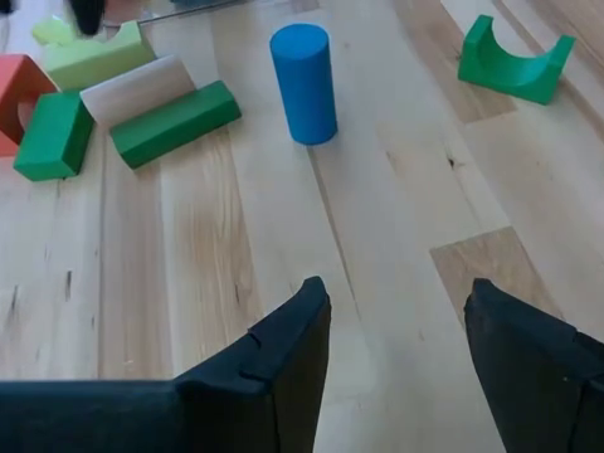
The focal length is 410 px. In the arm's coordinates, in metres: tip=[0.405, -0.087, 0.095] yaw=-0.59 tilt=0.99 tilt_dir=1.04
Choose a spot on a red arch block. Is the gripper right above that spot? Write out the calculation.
Red arch block: pixel (9, 82)
Spot straight below the gripper: (399, 387)
Gap right in the image ≈ -0.226 m
Gap up in the image ≈ 0.169 m
Image right, in the arm's axes = (cos(yaw), sin(yaw)) = (cos(-0.59), sin(-0.59)) = (0.831, -0.556)
Image up, in the arm's axes = (-sin(yaw), cos(yaw)) = (0.556, 0.831)
Move = gap right × image right + gap up × image up = -0.226 × (0.831, -0.556) + 0.169 × (0.556, 0.831) = (-0.094, 0.266) m
Goal = tip + move = (0.405, -0.087) + (-0.094, 0.266) = (0.311, 0.179) m
Distance to move = √((-0.094)² + 0.266²) = 0.282 m
Lined up (within 0.02 m)? 0.282 ≥ 0.02, so no
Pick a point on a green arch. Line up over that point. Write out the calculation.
Green arch: pixel (519, 76)
Spot straight below the gripper: (399, 387)
Gap right in the image ≈ 0.086 m
Gap up in the image ≈ 0.182 m
Image right, in the arm's axes = (cos(yaw), sin(yaw)) = (cos(-0.59), sin(-0.59)) = (0.831, -0.556)
Image up, in the arm's axes = (-sin(yaw), cos(yaw)) = (0.556, 0.831)
Move = gap right × image right + gap up × image up = 0.086 × (0.831, -0.556) + 0.182 × (0.556, 0.831) = (0.173, 0.103) m
Goal = tip + move = (0.405, -0.087) + (0.173, 0.103) = (0.578, 0.016) m
Distance to move = √(0.173² + 0.103²) = 0.201 m
Lined up before moving (within 0.02 m)? 0.201 ≥ 0.02, so no
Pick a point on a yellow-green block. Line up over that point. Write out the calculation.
Yellow-green block: pixel (84, 62)
Spot straight below the gripper: (399, 387)
Gap right in the image ≈ -0.188 m
Gap up in the image ≈ 0.189 m
Image right, in the arm's axes = (cos(yaw), sin(yaw)) = (cos(-0.59), sin(-0.59)) = (0.831, -0.556)
Image up, in the arm's axes = (-sin(yaw), cos(yaw)) = (0.556, 0.831)
Move = gap right × image right + gap up × image up = -0.188 × (0.831, -0.556) + 0.189 × (0.556, 0.831) = (-0.051, 0.262) m
Goal = tip + move = (0.405, -0.087) + (-0.051, 0.262) = (0.354, 0.175) m
Distance to move = √((-0.051)² + 0.262²) = 0.267 m
Lined up before moving (within 0.02 m)? 0.267 ≥ 0.02, so no
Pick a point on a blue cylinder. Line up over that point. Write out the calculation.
Blue cylinder: pixel (300, 42)
Spot straight below the gripper: (399, 387)
Gap right in the image ≈ -0.040 m
Gap up in the image ≈ 0.144 m
Image right, in the arm's axes = (cos(yaw), sin(yaw)) = (cos(-0.59), sin(-0.59)) = (0.831, -0.556)
Image up, in the arm's axes = (-sin(yaw), cos(yaw)) = (0.556, 0.831)
Move = gap right × image right + gap up × image up = -0.040 × (0.831, -0.556) + 0.144 × (0.556, 0.831) = (0.047, 0.142) m
Goal = tip + move = (0.405, -0.087) + (0.047, 0.142) = (0.452, 0.055) m
Distance to move = √(0.047² + 0.142²) = 0.150 m
Lined up before moving (within 0.02 m)? 0.150 ≥ 0.02, so no
